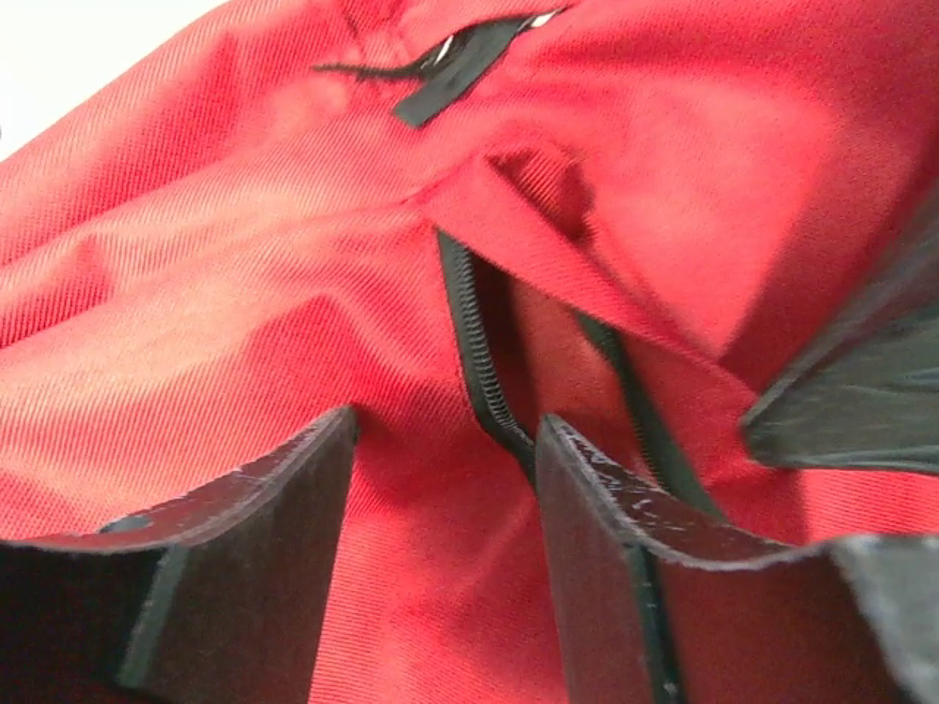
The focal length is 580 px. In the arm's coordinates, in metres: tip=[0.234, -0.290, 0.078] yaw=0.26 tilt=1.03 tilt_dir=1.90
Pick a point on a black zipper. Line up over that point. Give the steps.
Black zipper: at (477, 338)
Where the gripper would land: (444, 423)
Offset right in the image: about 0.010 m
Offset up in the image: about 0.019 m
Image right, in the arm's axes = (cos(yaw), sin(yaw)) = (cos(0.26), sin(0.26)) = (0.966, 0.257)
Image up, in the arm's axes = (-sin(yaw), cos(yaw)) = (-0.257, 0.966)
Move = offset right * image right + offset up * image up = 0.010 * (0.966, 0.257) + 0.019 * (-0.257, 0.966) = (0.005, 0.021) m
New position = tip + move = (0.234, -0.290) + (0.005, 0.021) = (0.239, -0.269) m
Distance to move = sqrt(0.005^2 + 0.021^2) = 0.022 m
Lined up to begin with (within 0.02 m)? 0.022 >= 0.02, so no
